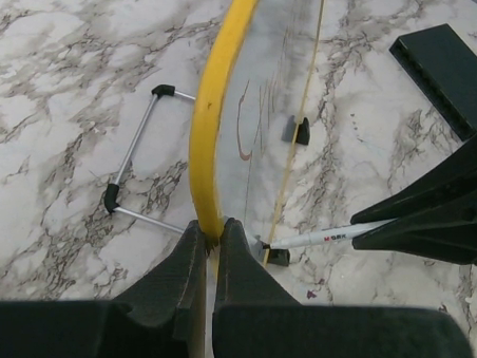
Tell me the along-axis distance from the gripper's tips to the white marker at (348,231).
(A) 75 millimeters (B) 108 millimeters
A
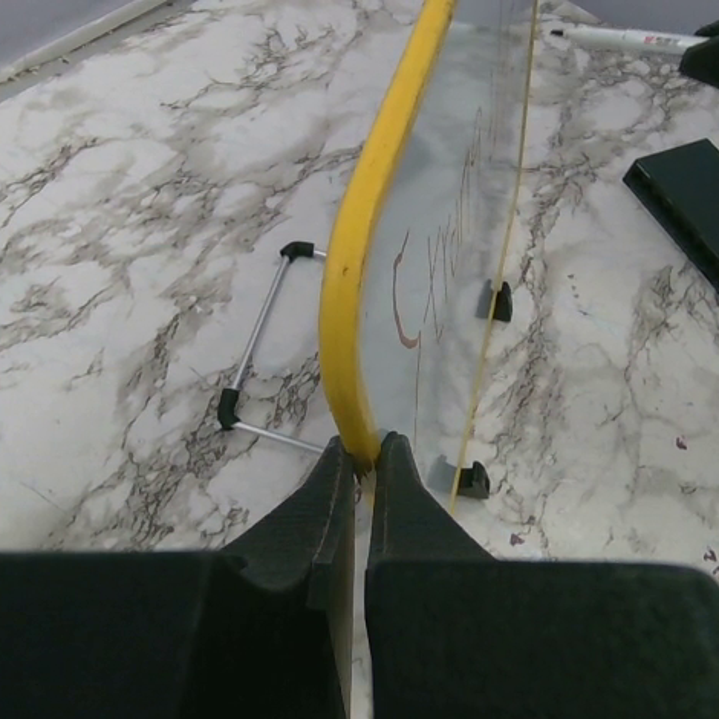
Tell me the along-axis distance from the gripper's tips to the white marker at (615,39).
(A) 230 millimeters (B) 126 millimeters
A
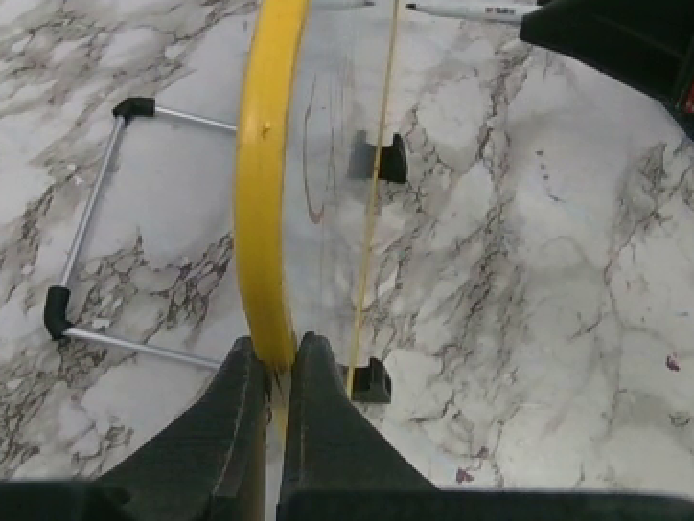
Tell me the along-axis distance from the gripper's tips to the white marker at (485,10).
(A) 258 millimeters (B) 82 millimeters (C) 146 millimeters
A
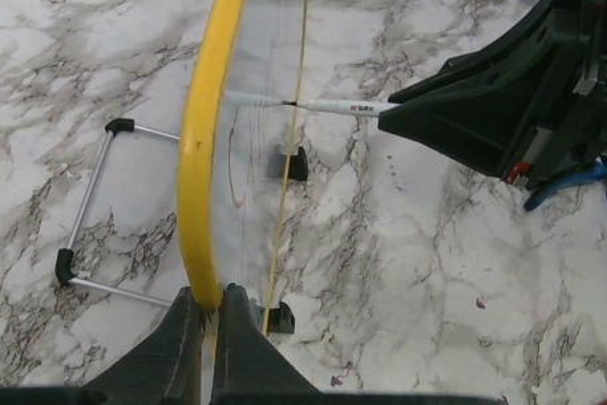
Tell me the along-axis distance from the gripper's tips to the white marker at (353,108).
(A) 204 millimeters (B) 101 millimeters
A
